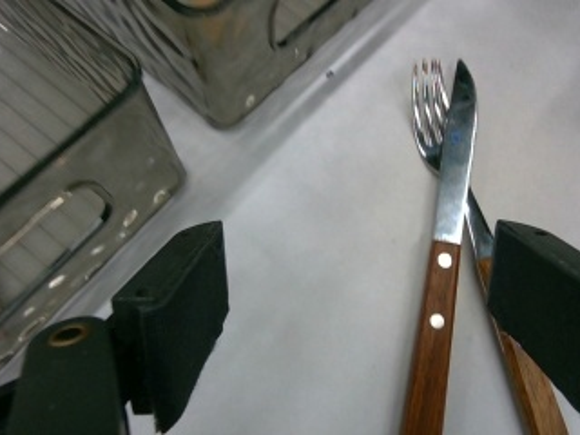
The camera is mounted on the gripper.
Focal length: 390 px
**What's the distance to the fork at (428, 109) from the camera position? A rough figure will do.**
206 millimeters

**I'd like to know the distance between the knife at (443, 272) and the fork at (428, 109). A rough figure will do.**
91 millimeters

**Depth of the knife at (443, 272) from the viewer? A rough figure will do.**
170 millimeters

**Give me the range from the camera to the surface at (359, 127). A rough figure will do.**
203 millimeters

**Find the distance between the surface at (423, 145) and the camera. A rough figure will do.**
199 millimeters

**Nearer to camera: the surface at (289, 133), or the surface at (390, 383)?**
The surface at (390, 383)

